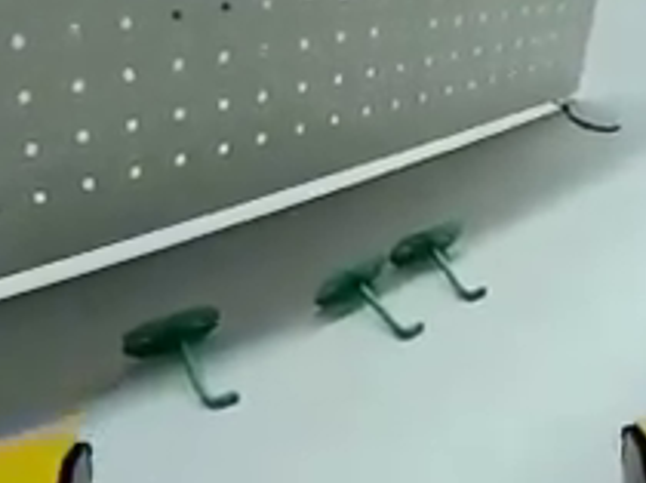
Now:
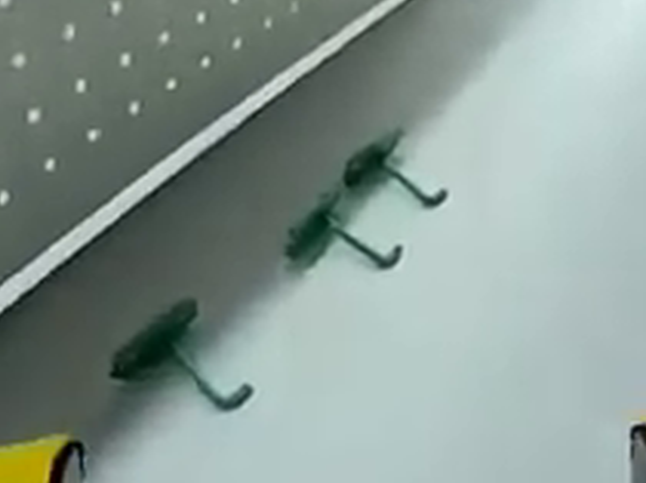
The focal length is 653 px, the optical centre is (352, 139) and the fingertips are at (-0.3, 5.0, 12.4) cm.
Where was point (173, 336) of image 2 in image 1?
[186, 336]
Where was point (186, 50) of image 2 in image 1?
[282, 113]
